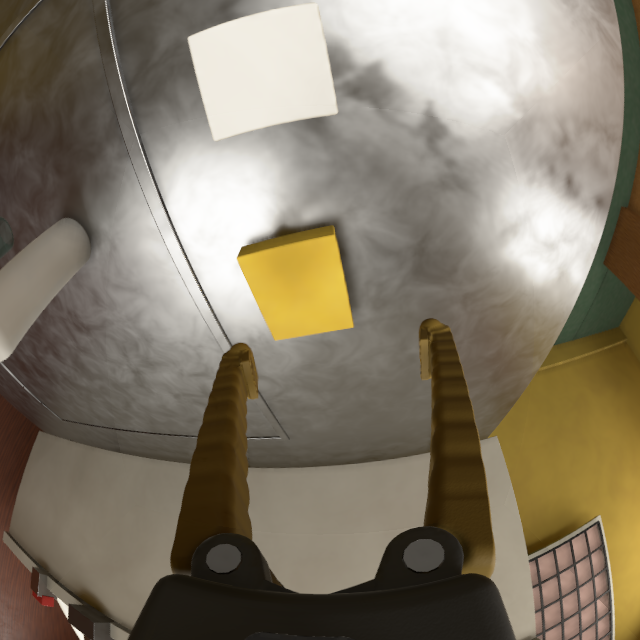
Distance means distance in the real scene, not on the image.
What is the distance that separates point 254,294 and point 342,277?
9.3 centimetres

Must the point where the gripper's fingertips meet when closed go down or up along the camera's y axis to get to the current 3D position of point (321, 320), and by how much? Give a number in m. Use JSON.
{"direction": "up", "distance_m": 0.028}

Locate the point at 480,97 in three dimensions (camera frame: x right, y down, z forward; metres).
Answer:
(0.146, -0.202, 0.159)

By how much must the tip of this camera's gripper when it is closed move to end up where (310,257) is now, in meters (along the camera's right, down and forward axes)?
(-0.023, -0.087, 0.021)

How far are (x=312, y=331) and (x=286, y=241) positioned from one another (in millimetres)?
114

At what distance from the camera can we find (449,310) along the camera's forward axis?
0.333 metres

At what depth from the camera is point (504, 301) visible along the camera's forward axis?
1.059 feet

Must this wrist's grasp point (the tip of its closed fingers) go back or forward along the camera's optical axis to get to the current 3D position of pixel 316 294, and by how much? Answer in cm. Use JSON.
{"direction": "forward", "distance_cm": 5.1}

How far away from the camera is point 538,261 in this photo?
0.905 ft

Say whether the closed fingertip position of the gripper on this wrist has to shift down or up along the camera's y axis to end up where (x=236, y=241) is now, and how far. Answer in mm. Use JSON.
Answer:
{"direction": "up", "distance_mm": 109}

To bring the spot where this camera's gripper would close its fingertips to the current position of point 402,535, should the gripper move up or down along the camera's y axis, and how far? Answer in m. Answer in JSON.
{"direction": "down", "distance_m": 0.021}

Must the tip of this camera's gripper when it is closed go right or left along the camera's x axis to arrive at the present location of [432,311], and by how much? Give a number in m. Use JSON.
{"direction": "right", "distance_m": 0.132}

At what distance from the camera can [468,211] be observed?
240 millimetres

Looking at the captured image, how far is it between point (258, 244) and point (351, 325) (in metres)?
0.138

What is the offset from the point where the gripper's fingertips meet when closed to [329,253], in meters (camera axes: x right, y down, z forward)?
(-0.005, -0.091, 0.018)

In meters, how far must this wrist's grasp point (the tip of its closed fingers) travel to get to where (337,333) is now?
0.127

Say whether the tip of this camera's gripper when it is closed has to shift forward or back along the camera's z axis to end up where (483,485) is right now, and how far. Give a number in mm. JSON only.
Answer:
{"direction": "back", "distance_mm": 174}

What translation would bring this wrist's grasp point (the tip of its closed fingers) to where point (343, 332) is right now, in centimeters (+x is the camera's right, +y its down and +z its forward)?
(1.7, -1.2, 12.5)

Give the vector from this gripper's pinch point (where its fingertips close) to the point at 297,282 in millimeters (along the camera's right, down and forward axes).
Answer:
(-37, -66, 40)

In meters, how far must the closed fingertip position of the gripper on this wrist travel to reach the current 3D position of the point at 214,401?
0.118
